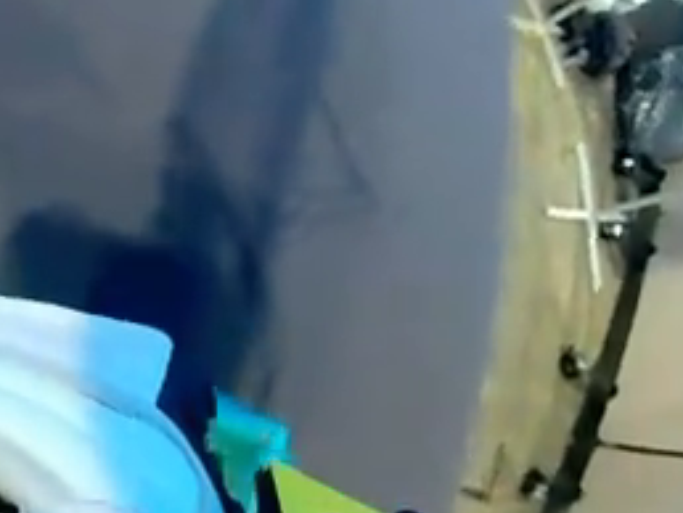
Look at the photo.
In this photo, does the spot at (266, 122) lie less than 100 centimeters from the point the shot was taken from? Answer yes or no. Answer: yes
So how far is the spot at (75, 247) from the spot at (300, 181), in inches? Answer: 7.1 inches
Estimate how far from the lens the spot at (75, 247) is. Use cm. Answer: 35.4 centimeters
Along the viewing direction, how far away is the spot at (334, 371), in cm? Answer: 42.7 centimeters
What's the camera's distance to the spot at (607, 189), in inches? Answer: 71.1 inches
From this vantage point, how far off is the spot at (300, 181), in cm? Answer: 43.6 centimeters
